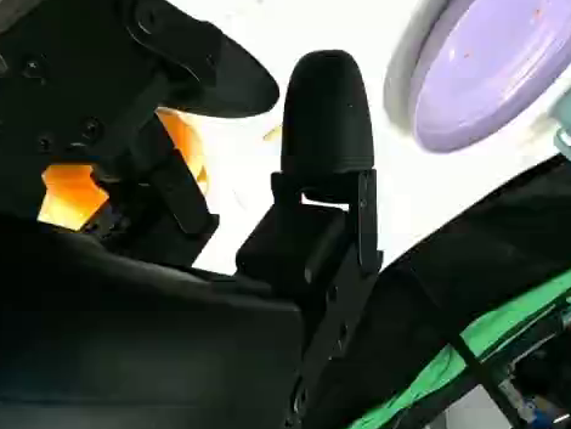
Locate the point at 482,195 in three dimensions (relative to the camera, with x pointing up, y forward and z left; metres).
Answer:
(0.025, 0.609, -0.259)

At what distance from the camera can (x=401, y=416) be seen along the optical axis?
1.08 metres

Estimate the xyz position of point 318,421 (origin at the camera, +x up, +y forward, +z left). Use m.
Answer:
(-0.375, 0.870, -0.061)

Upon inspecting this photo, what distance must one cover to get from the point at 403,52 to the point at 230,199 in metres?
0.15

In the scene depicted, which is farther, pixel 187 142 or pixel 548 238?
pixel 548 238

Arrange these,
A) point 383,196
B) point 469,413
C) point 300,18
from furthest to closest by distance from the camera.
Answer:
point 469,413, point 383,196, point 300,18

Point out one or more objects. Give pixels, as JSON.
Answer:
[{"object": "orange crust", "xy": [75, 187]}]

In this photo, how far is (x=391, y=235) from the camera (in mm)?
555

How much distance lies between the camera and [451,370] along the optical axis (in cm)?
93.7

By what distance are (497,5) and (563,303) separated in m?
1.13

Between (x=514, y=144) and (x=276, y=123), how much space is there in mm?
359

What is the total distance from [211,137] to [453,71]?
0.632 feet

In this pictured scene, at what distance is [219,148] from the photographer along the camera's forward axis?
0.29m

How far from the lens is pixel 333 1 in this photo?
24.9 cm

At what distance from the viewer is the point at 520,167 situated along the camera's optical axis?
0.60 metres

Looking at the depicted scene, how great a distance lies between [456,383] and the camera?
1187mm

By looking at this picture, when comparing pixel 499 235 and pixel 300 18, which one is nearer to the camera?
pixel 300 18

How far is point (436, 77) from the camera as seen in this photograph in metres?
0.34
